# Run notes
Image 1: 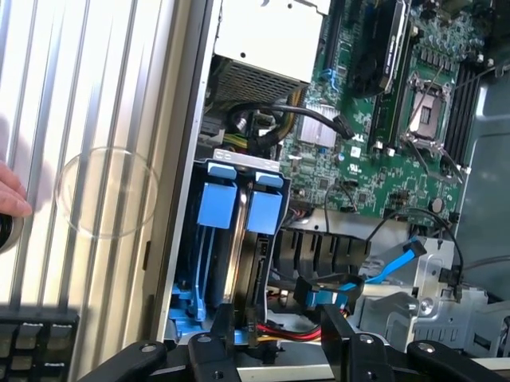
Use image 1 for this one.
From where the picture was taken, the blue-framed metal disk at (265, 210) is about 20.3 centimeters away.
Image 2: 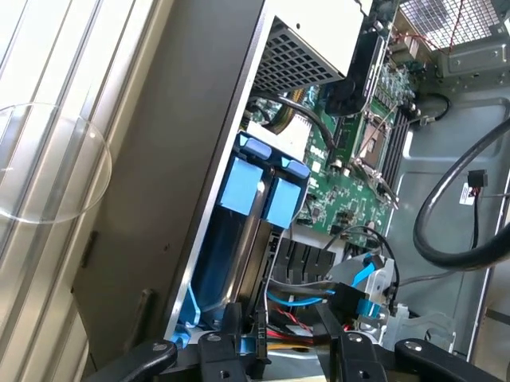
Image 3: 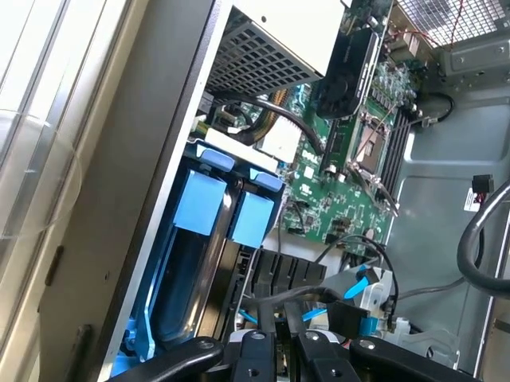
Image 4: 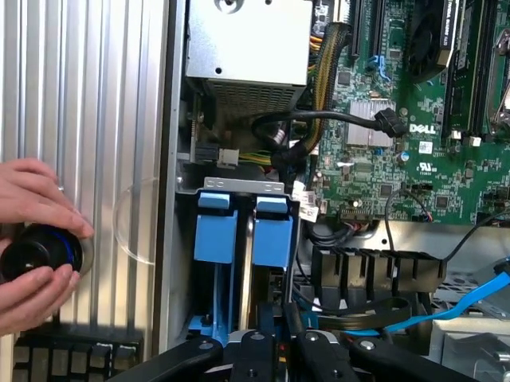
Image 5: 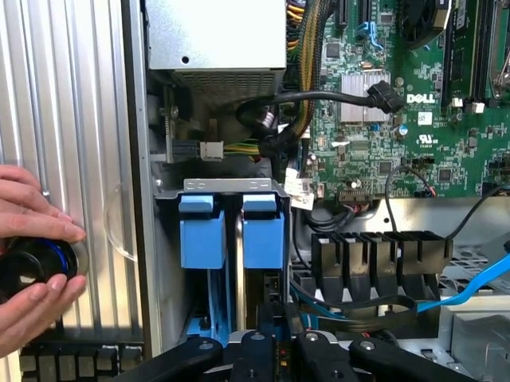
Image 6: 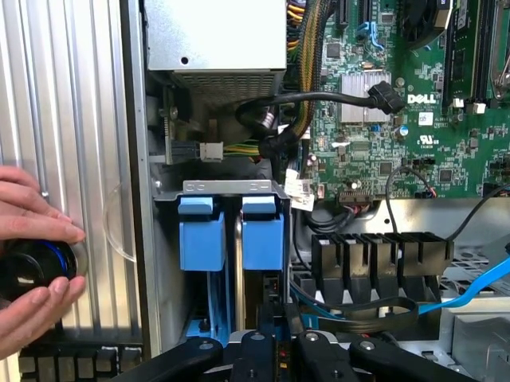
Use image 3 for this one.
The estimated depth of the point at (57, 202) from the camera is 24.9 centimeters.
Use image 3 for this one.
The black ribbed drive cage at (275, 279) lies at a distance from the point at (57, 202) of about 18.6 centimeters.
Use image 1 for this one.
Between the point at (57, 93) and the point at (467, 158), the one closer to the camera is the point at (57, 93).
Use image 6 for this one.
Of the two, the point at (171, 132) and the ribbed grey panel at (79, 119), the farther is the ribbed grey panel at (79, 119).
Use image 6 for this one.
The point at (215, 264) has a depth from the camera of 16.3 centimeters.
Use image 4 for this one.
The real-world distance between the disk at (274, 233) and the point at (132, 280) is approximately 23.0 centimeters.
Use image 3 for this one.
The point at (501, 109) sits 40.1 centimeters from the camera.
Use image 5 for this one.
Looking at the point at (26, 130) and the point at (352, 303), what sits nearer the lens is the point at (352, 303).
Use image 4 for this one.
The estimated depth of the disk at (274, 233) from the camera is 17.6 centimeters.
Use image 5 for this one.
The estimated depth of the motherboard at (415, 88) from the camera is 28.7 centimeters.
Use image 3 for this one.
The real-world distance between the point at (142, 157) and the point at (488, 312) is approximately 40.3 centimeters.
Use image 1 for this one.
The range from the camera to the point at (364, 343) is 9.4 centimeters.
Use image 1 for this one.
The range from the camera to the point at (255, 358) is 22.6 centimeters.
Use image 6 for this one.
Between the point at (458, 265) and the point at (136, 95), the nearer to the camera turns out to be the point at (136, 95).
